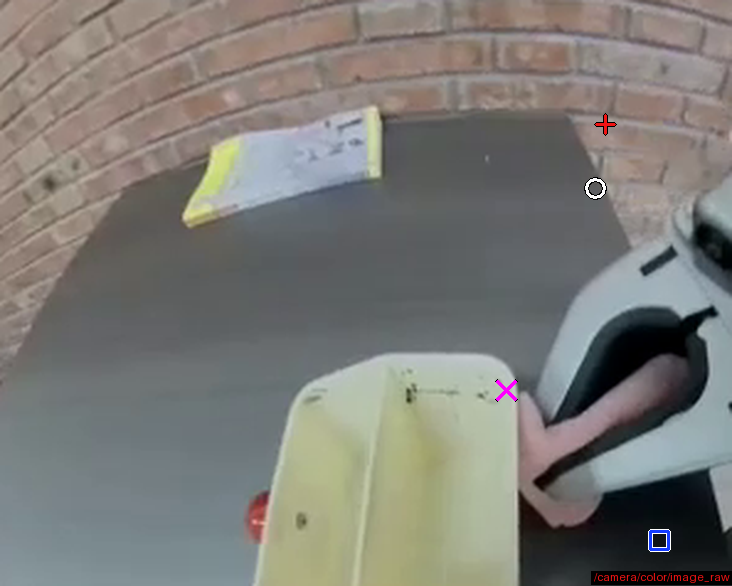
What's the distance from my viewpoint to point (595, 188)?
Estimated at 387 millimetres.
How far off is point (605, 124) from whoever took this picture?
About 531 millimetres.
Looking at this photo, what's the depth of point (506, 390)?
132 millimetres or so.
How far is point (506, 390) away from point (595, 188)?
approx 364 millimetres
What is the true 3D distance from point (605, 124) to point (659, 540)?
Somewhere around 618 millimetres.
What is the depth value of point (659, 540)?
I'd estimate 136 millimetres.
